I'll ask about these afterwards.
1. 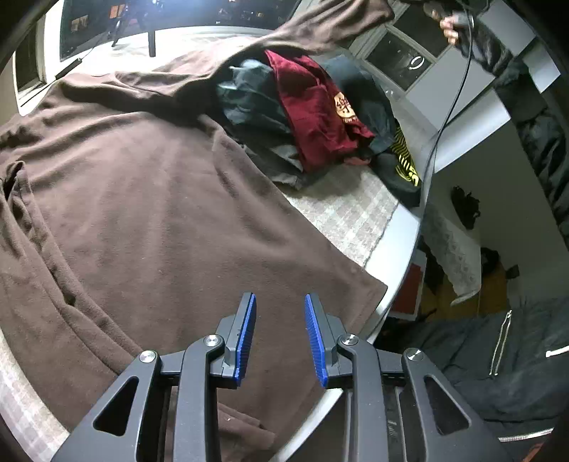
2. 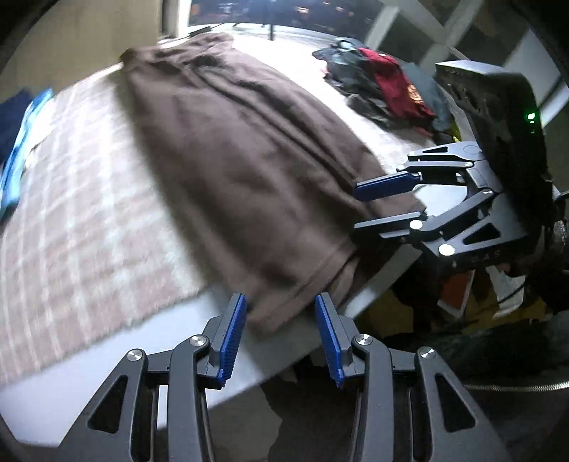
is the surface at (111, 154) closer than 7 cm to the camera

no

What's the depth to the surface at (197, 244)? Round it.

16 cm

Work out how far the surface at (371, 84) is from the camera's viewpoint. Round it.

30 cm

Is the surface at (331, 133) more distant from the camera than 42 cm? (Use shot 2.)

no

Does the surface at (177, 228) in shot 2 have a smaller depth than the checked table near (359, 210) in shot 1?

yes

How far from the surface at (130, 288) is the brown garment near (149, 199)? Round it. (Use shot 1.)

8 cm

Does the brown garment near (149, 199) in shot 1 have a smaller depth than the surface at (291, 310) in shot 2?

no

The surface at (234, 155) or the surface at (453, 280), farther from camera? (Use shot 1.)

the surface at (453, 280)

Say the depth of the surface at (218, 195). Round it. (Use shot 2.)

16 cm

